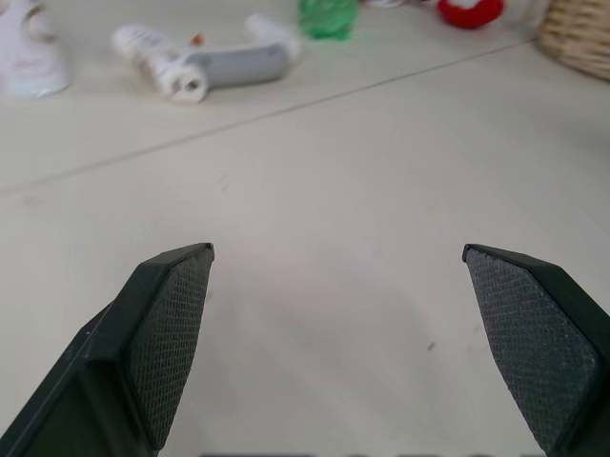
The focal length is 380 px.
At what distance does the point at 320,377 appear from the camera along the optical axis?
134mm

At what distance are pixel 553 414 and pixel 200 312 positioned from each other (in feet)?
0.253

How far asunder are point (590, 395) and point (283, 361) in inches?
3.65

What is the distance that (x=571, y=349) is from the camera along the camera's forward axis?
6.2 cm

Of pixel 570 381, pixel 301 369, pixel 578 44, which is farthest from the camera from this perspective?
pixel 578 44

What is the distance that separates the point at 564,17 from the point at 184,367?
47.6 centimetres

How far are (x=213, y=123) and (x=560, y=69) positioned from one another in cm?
35.4

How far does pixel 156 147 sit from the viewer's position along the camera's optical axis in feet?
0.775

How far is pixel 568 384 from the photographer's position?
63mm

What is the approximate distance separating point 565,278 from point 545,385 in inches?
0.81

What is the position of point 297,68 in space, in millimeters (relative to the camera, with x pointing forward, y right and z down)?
(332, -6, -143)

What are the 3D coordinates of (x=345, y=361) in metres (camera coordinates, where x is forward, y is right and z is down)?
(0.139, 0.015, 0.049)

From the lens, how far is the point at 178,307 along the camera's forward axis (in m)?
0.079

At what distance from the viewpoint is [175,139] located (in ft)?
0.797

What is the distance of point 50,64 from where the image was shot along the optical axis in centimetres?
27.1

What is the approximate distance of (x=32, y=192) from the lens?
202 mm

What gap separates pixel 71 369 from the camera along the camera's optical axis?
0.186 ft

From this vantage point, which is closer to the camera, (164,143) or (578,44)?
(164,143)

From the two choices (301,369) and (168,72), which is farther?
(168,72)

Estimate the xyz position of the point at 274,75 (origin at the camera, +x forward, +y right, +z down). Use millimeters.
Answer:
(301, -25, -123)

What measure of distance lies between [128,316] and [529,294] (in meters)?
0.075

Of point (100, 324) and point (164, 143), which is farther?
point (164, 143)

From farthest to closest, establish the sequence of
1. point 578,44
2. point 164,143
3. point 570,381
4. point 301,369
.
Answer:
point 578,44 → point 164,143 → point 301,369 → point 570,381
